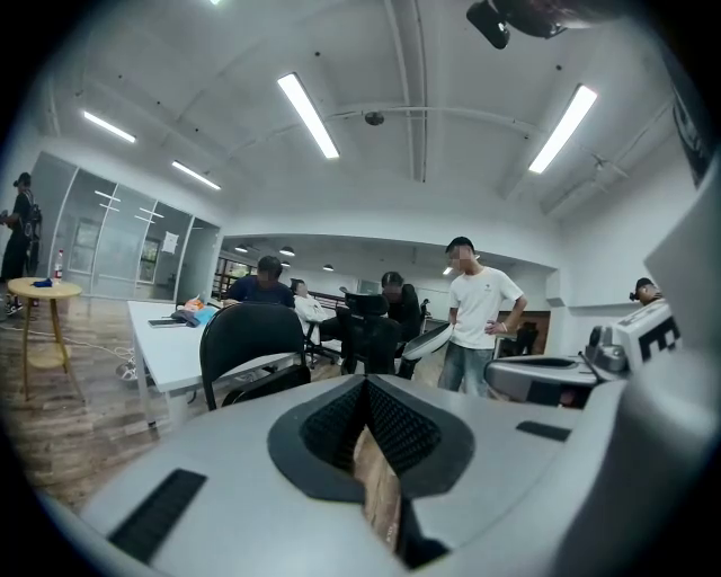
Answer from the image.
**quick check: the surface at <386, 239> or the surface at <204, 272> closer to cam?
A) the surface at <386, 239>
B) the surface at <204, 272>**
A) the surface at <386, 239>

**Distance of the surface at <355, 192> from the lens?
A) 3.19 metres
B) 1.95 metres
C) 1.19 metres
D) 0.72 metres**
A) 3.19 metres

**Please verify whether the lens is less than 4 metres from the surface at <325, 147>.
A) Yes
B) No**
A) Yes

**Would you say the surface at <395, 283> sits under 0.78 metres away from the camera?
A) No
B) Yes**
A) No

**Say which is nearer to the lens: the surface at <434, 182> or the surface at <471, 257>.
A) the surface at <434, 182>
B) the surface at <471, 257>**
B) the surface at <471, 257>

